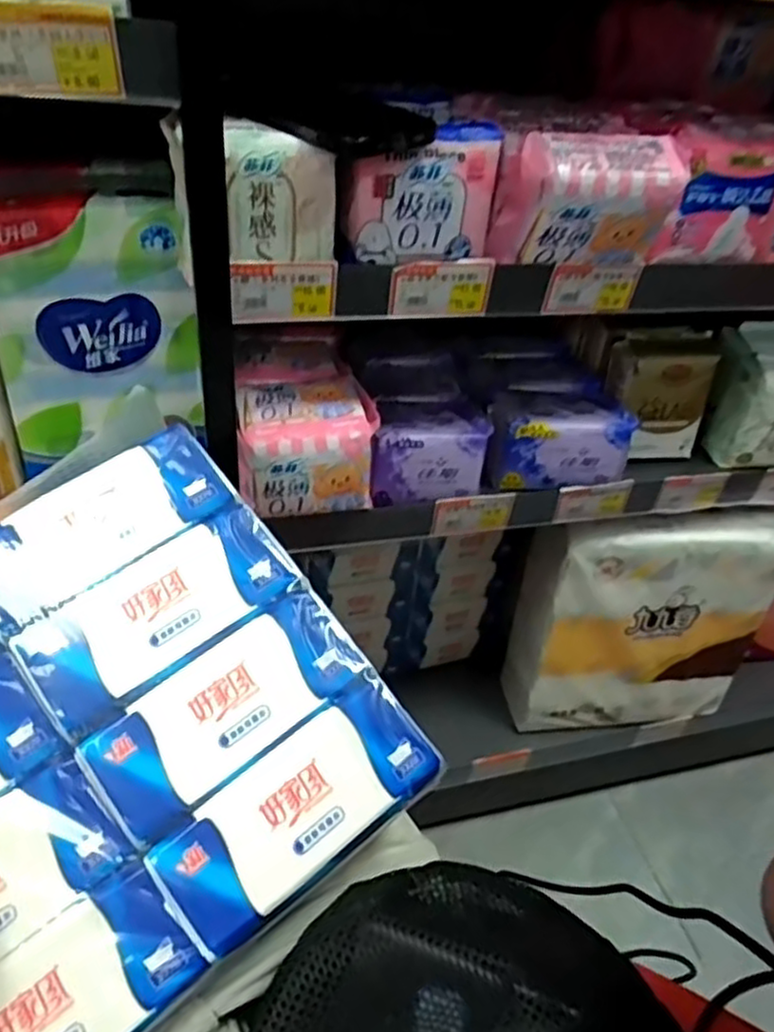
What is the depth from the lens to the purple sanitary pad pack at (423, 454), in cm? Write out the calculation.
Edge pixels: (372, 454), (486, 454)
Actual span across the view ≈ 9.9 cm
Span in the image = 486 − 372 = 114 px
Focal length ≈ 720 px
Distance from the camera = focal length × actual span / span in the image = 720 × 9.9 / 114 = 62.5 cm
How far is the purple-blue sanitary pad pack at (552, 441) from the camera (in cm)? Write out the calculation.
Edge pixels: (490, 441), (631, 441)
Actual span across the view ≈ 13.0 cm
Span in the image = 631 − 490 = 141 px
Distance from the camera = focal length × actual span / span in the image = 720 × 13.0 / 141 = 66.4 cm
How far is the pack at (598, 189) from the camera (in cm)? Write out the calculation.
Edge pixels: (494, 198), (680, 198)
Actual span across the view ≈ 12.6 cm
Span in the image = 680 − 494 = 186 px
Distance from the camera = focal length × actual span / span in the image = 720 × 12.6 / 186 = 48.8 cm
